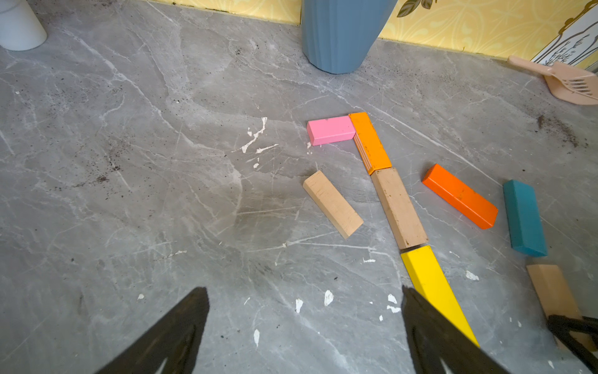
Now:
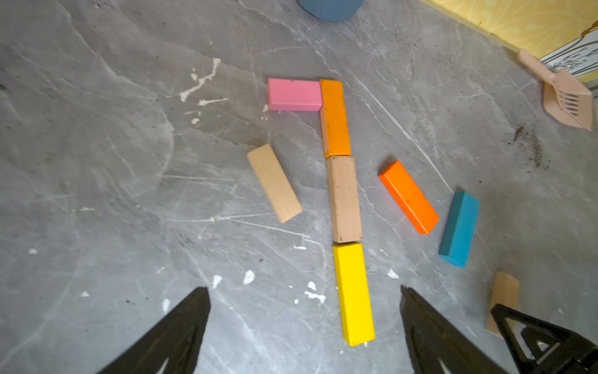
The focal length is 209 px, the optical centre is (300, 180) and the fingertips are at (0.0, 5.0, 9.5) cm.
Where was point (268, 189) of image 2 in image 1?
[328, 207]
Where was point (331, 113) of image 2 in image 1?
[365, 137]
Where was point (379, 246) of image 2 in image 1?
[447, 248]
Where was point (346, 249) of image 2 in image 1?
[416, 253]
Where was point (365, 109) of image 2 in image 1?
[391, 129]
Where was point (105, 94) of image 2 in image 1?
[187, 159]
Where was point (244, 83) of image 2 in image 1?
[288, 130]
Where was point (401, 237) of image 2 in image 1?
[466, 236]
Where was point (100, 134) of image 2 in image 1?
[186, 189]
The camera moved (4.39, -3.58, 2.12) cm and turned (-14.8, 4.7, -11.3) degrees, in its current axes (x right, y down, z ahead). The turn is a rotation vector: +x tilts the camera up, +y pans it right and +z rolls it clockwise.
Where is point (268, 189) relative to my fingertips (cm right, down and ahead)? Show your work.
Match in image 1: (328, 207)
Lens distortion: small
With the camera's turn undone = (328, 207) rotated by (14.8, -4.7, 11.3) degrees = (310, 156)
Shift in x = 310 - 268 = 42 px
Pixels from centre = 310 - 300 = 10 px
Depth = (focal length * move right - pixels from centre * move ahead) / shift = (209 * 4.39 - 10 * 2.12) / 42 = (917.51 - 21.2) / 42 = 896.31 / 42 = 21.3 cm
Right of the camera = (x - centre x) * depth / focal length = (268 - 300) * 21.3 / 209 = -3.3 cm
Down from the camera = (y - centre y) * depth / focal length = (189 - 180) * 21.3 / 209 = 0.9 cm
Offset = (right, down, depth) - fingertips = (-3.3, 0.9, 21.3) - (0.0, 5.0, 9.5) = (-3.3, -4.1, 11.8) cm
If I closed now, would that point be between the fingertips? no
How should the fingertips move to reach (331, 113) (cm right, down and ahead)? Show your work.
Match in image 1: (365, 137)
Lens distortion: small
With the camera's turn undone = (365, 137) rotated by (14.8, -4.7, 11.3) degrees = (364, 92)
Shift in x = 364 - 331 = 33 px
Pixels from centre = 364 - 300 = 64 px
Depth = (focal length * move right - pixels from centre * move ahead) / shift = (209 * 4.39 - 64 * 2.12) / 33 = (917.51 - 135.68) / 33 = 781.83 / 33 = 23.7 cm
Right of the camera: about 3.5 cm
Down from the camera: about -7.1 cm
Offset = (right, down, depth) - fingertips = (3.5, -7.1, 23.7) - (0.0, 5.0, 9.5) = (3.5, -12.1, 14.2) cm
If I closed now, would that point be between the fingertips? no
